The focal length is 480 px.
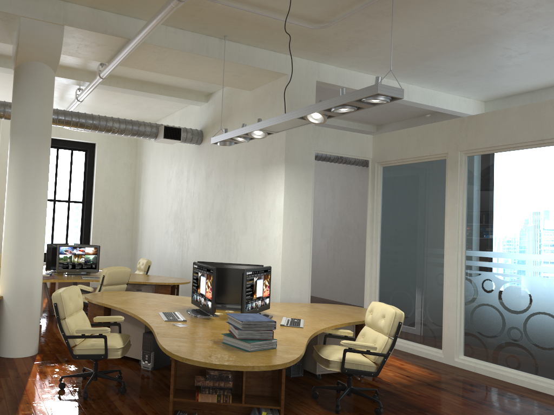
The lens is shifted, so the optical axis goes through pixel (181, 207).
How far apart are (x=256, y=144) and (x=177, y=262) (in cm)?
370

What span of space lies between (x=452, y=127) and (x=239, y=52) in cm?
319

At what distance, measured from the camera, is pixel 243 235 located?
825 centimetres

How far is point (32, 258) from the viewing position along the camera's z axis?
6.02 m

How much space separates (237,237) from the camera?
8.41 metres

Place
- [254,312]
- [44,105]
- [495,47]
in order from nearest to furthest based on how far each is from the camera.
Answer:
1. [254,312]
2. [44,105]
3. [495,47]

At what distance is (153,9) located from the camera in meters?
6.07

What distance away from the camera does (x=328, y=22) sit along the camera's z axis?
20.3 feet

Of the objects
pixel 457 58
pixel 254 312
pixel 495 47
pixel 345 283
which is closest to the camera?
pixel 254 312

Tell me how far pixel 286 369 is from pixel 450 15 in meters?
4.73

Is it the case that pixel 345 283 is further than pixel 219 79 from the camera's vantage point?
Yes

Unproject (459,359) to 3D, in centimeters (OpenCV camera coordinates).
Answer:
(376, 205, 648)

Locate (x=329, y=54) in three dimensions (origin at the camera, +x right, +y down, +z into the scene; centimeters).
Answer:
(226, -232, 729)

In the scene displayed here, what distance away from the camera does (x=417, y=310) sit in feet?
23.5

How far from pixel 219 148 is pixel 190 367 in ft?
19.3

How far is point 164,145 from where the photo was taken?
1180 cm

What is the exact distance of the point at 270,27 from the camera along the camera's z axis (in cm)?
643

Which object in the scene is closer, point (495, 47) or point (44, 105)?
point (44, 105)

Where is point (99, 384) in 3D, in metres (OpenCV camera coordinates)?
(-0.86, 1.87, 5.05)

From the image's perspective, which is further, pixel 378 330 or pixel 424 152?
pixel 424 152

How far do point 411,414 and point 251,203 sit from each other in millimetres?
4147

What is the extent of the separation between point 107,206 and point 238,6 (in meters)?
8.27

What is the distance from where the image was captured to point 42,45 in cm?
595
